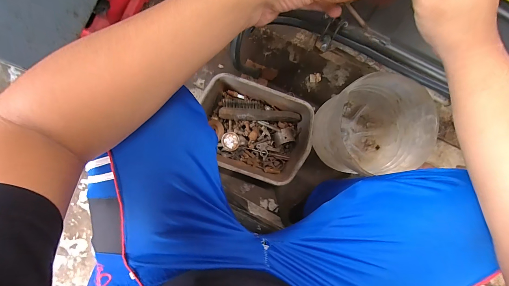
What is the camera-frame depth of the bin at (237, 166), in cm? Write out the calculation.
Opposite edges: (199, 102), (310, 140)
Actual size across the view ~ 36.6 cm
Apparent size = sqrt((310 - 199)**2 + (140 - 102)**2) = 117 px
Focal length ~ 230 px
Depth = focal length * actual size / apparent size = 230 * 36.6 / 117 = 71.9 cm
